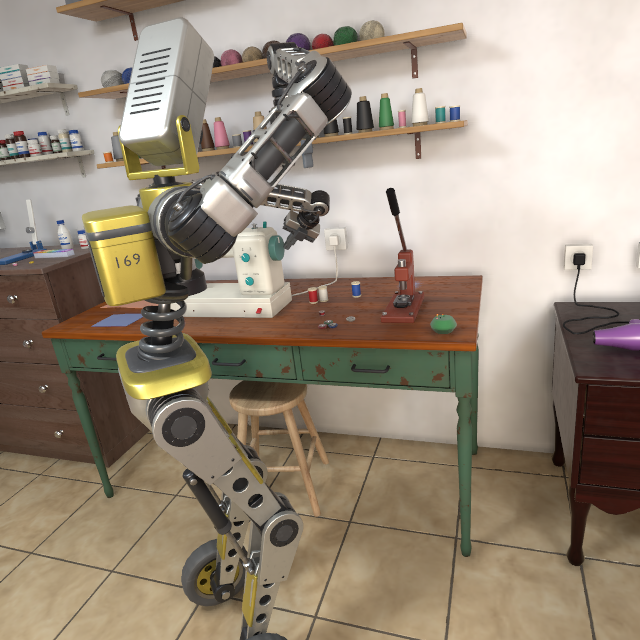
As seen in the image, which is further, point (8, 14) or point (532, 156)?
point (8, 14)

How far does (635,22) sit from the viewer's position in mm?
1439

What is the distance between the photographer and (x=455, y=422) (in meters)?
2.102

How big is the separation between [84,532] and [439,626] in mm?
1331

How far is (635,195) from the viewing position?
159.6cm

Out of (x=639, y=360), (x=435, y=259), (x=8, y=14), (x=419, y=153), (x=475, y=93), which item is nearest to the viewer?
(x=639, y=360)

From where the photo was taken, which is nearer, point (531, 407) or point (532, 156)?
point (532, 156)

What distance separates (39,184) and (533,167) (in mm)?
2149

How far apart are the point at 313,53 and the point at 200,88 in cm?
25.4

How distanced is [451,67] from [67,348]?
1.648 metres

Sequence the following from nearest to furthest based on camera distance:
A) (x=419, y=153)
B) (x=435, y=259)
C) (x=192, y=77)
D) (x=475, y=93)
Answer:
(x=192, y=77) < (x=475, y=93) < (x=419, y=153) < (x=435, y=259)

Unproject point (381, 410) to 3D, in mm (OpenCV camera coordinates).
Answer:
(272, 401, 2197)

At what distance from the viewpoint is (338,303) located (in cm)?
171.2

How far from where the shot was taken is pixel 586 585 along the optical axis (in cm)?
144.6

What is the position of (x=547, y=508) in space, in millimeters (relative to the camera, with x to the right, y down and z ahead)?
(797, 661, 1739)

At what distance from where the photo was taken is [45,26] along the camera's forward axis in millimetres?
2032

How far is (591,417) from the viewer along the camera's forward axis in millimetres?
1304

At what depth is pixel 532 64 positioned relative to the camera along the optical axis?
1555mm

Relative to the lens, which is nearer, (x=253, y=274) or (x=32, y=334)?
(x=253, y=274)

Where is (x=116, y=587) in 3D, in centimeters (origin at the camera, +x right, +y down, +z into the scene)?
(-66.8, 87.8, 163.0)

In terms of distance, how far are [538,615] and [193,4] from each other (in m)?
2.286

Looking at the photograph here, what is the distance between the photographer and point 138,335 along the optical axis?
1648 mm

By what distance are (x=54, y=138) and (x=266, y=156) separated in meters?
1.828
